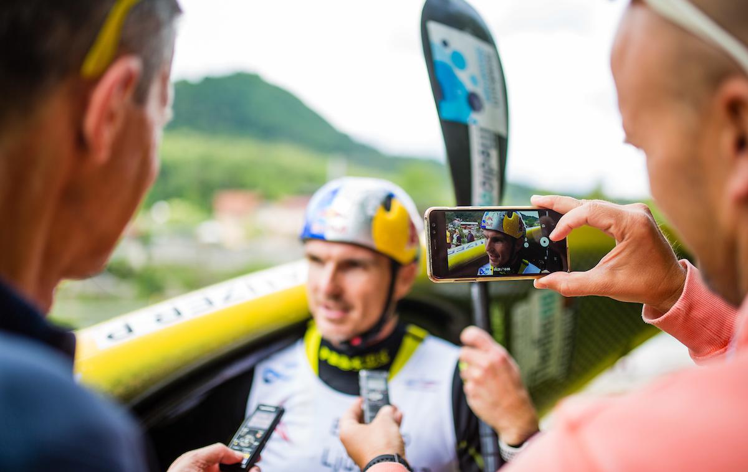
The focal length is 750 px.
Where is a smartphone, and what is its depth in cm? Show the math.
Position in the image: (492, 243)
Opposite edges: (426, 243), (567, 244)
Apparent size = √((567 − 426)² + (244 − 243)²) = 141 px
Physical size ≈ 15.6 cm
Distance from the camera = focal length × physical size / apparent size = 750 × 15.6 / 141 = 83.0 cm
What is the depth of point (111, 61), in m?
0.57
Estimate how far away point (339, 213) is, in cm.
112.2
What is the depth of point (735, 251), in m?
0.55
